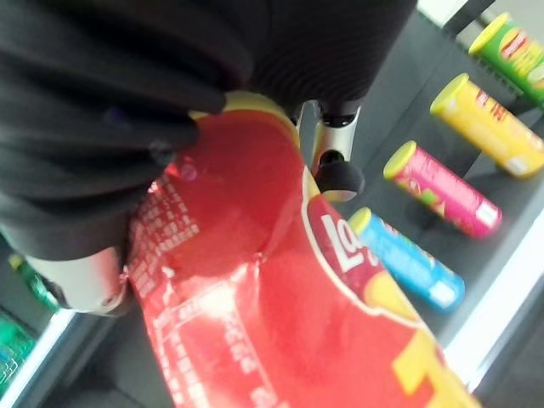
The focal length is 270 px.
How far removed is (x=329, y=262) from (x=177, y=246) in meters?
0.04

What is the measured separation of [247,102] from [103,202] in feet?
0.17

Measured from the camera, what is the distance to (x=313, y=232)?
0.07 metres

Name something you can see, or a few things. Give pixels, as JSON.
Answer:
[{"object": "red can", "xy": [280, 323]}]

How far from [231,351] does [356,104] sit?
0.294 ft

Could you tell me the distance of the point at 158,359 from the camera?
2.85 inches

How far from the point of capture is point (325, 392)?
0.06 metres

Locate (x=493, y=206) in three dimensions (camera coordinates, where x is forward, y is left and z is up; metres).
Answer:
(0.384, -0.338, 0.015)

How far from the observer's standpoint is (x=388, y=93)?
23.17 inches

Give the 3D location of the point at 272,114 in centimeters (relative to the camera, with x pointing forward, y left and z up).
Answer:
(8.5, -0.5, 3.3)

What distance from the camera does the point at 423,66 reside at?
0.59 meters

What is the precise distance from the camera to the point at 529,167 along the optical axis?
368 millimetres

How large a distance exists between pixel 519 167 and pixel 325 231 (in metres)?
0.47

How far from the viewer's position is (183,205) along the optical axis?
0.257 feet

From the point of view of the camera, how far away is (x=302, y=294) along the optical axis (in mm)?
66

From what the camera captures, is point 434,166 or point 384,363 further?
point 434,166

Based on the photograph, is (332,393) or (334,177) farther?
(334,177)
